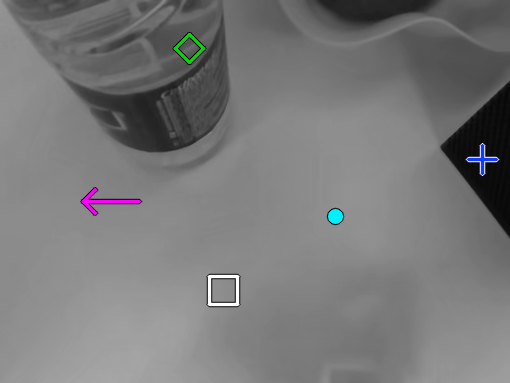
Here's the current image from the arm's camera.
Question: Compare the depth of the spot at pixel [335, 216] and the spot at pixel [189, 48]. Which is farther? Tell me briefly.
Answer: the spot at pixel [335, 216]

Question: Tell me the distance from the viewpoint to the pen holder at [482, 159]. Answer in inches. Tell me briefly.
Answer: Roughly 8 in from the viewpoint.

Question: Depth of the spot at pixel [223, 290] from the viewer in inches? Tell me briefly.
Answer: Somewhere near 8 in.

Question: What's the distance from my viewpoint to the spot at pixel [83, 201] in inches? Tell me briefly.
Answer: Roughly 9 in.

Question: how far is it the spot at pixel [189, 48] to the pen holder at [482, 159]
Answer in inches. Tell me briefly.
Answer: About 5 in, straight-line.

